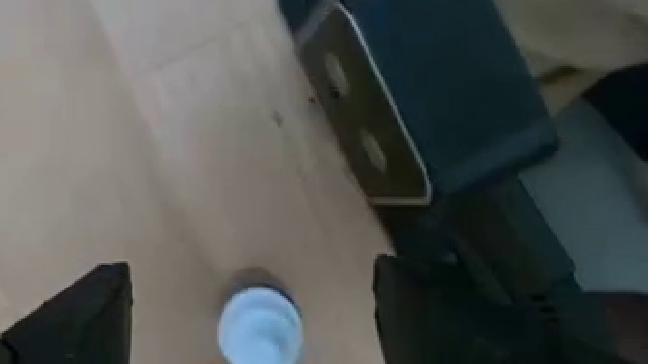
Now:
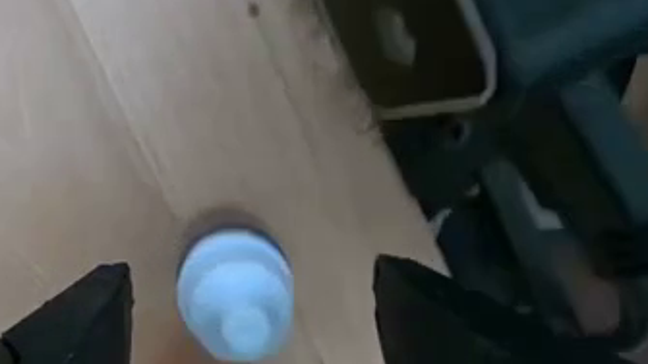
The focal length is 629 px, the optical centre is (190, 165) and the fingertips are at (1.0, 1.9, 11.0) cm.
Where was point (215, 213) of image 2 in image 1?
[246, 275]
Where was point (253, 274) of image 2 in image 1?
[272, 319]
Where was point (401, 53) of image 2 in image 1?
[378, 161]
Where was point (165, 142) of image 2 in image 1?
[209, 217]
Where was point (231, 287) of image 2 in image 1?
[256, 328]
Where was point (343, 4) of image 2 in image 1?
[339, 123]
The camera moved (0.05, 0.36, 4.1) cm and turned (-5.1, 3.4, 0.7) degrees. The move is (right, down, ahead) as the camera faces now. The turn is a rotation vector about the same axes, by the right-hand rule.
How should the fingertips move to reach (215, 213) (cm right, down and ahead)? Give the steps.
Match in image 1: (246, 275)
Lens distortion: small
With the camera's turn undone = (246, 275) rotated by (5.1, -3.4, -0.7) degrees = (209, 217)
Parallax in x = 209 - 215 = -6 px, too small to triangulate
Estimated depth ≈ 12.4 cm
Right of the camera = (x - centre x) × depth / focal length = (215 - 190) × 12.4 / 629 = 0.5 cm
Down from the camera = (y - centre y) × depth / focal length = (213 - 165) × 12.4 / 629 = 0.9 cm
From the fingertips = (right, down, depth) - fingertips = (0.5, 0.9, 12.4) - (1.0, 1.9, 11.0) = (-0.5, -1.0, 1.4) cm
If I closed now, would that point be between the fingertips? no
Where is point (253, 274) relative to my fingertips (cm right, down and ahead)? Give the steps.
Match in image 1: (272, 319)
Lens distortion: small, but the parallax is too slight for a reliable depth
Estimated depth ≈ 9.7 cm
Right of the camera = (x - centre x) × depth / focal length = (253 - 190) × 9.7 / 629 = 1.0 cm
Down from the camera = (y - centre y) × depth / focal length = (274 - 165) × 9.7 / 629 = 1.7 cm
From the fingertips = (right, down, depth) - fingertips = (1.0, 1.7, 9.7) - (1.0, 1.9, 11.0) = (0.0, -0.2, -1.3) cm
If I closed now, would that point be between the fingertips? yes
